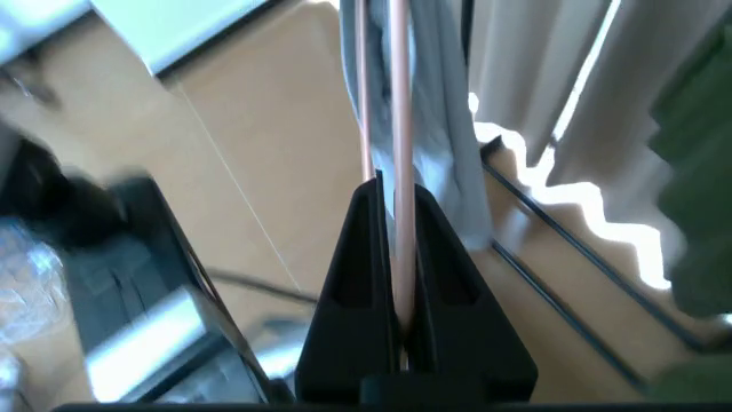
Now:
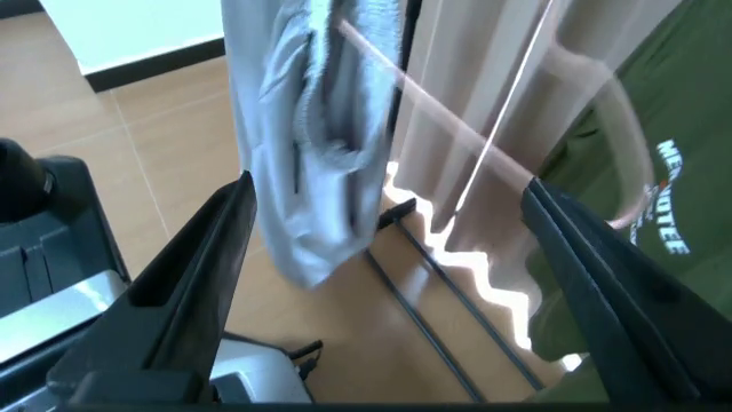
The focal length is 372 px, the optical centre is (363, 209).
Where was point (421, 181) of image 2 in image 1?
[506, 111]
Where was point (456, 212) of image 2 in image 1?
[556, 142]
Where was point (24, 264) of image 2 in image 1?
[120, 293]
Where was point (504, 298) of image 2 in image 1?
[625, 233]
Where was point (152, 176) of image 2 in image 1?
[230, 160]
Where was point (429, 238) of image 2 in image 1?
[523, 175]
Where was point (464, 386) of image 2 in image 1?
[585, 337]
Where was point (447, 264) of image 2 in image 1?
[549, 203]
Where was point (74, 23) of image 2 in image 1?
[131, 25]
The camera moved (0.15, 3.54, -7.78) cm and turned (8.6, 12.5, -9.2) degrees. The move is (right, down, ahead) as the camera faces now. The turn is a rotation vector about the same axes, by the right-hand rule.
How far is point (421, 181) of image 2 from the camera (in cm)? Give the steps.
In image 1: (506, 111)
Lens distortion: small
Corrected for the turn = (506, 111) rotated by (-8.6, -12.5, 9.2) degrees = (425, 189)
Shift in y = 189 − 181 = 8 px, too small to triangulate
Depth by eye ≈ 127.3 cm
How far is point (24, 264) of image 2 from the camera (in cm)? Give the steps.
In image 1: (120, 293)
Lens distortion: small
Corrected for the turn = (120, 293) rotated by (-8.6, -12.5, 9.2) degrees = (-52, 320)
Shift in x = -52 − 24 = -76 px
Pixels from centre = -52 − 363 = -415 px
Depth = (focal length × move right − pixels from centre × move ahead) / shift = (372 × 0.15 − (-415) × (-7.78)) / (-76) = (55.8 − 3228.7) / (-76) = -3172.9 / (-76) = 41.7 cm
